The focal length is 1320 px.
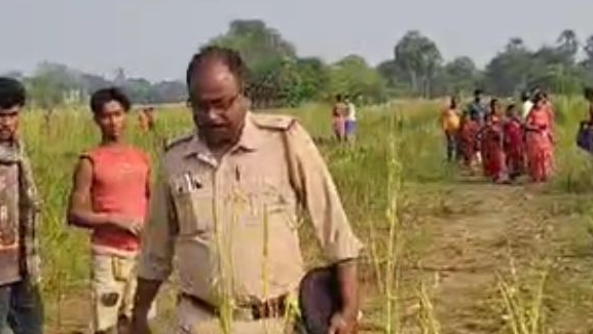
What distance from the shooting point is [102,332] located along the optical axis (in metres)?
5.77

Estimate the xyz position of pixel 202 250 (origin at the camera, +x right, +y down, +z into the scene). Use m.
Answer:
(-0.25, 0.22, 3.54)

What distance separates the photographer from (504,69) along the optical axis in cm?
7755

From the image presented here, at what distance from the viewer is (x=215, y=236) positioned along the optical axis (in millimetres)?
3243

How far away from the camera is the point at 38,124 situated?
2432cm

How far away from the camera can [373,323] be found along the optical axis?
7.68 m

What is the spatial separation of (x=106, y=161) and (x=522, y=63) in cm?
7257

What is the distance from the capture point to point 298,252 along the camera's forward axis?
3.61 m

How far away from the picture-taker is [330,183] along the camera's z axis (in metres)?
3.60

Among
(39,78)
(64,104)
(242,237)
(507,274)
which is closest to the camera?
(242,237)

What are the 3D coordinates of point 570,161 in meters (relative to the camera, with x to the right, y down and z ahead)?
(4.25, -0.09, 20.82)

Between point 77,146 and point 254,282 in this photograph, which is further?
point 77,146

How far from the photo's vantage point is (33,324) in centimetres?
555

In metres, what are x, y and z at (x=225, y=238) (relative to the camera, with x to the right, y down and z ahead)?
(-0.18, 0.18, 3.31)

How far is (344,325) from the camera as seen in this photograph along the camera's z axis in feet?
11.6

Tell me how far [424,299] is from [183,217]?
1554 millimetres

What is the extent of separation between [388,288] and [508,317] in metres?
0.19

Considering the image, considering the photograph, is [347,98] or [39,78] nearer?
[347,98]

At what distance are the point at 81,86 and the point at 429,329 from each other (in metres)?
62.1

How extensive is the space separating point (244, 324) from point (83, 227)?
2.42m

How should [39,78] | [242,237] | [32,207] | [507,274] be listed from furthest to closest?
1. [39,78]
2. [507,274]
3. [32,207]
4. [242,237]

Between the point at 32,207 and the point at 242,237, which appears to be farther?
the point at 32,207

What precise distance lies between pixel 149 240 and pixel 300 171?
1.64 feet
